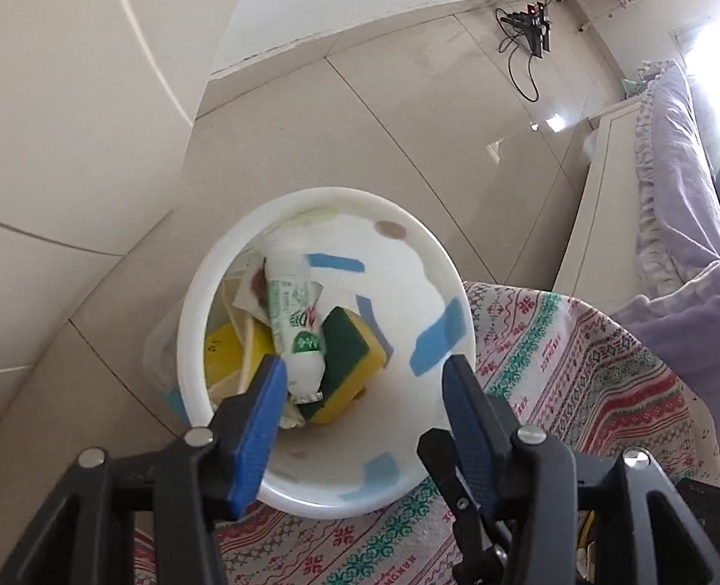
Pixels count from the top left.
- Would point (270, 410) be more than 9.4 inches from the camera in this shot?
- nope
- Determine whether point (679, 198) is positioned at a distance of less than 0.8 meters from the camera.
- yep
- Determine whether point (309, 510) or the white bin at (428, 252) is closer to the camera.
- point (309, 510)
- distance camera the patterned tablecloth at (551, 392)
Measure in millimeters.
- roughly 254 millimeters
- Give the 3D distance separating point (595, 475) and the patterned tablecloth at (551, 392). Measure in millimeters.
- roughly 214 millimeters
